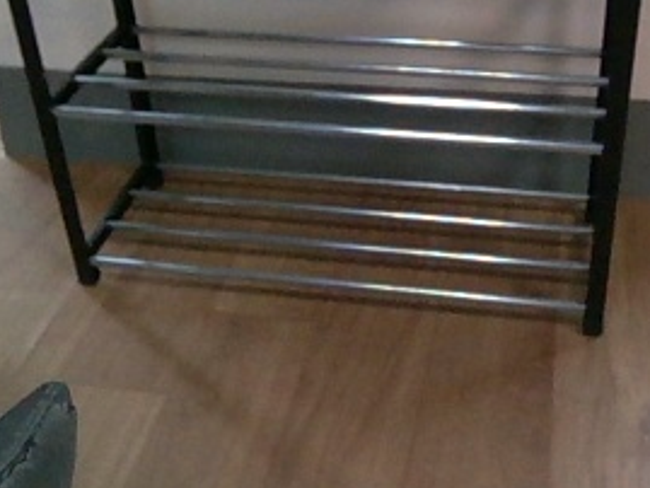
Looking through the camera, the point at (160, 361) is about 86.8 centimeters away.
The z-distance from the camera to the point at (300, 390) is 82.9 centimeters.
Ranking the point at (187, 172) and the point at (602, 303) by depth, the farther comes out as the point at (187, 172).
